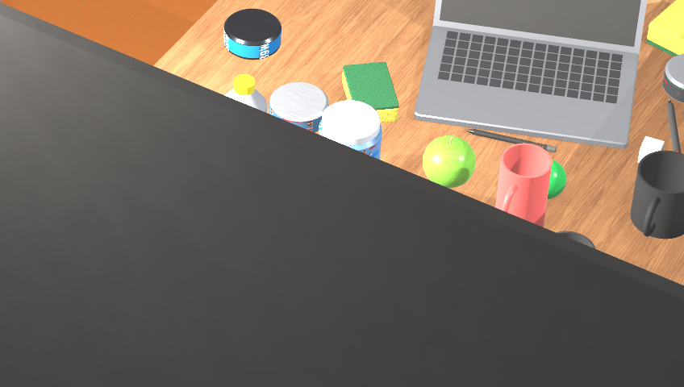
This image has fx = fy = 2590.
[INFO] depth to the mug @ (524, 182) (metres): 3.5
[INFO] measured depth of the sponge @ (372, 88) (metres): 3.7
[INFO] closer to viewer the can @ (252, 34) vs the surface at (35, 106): surface at (35, 106)
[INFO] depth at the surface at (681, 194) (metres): 3.5
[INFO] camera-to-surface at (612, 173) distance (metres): 3.7
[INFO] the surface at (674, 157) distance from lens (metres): 3.6
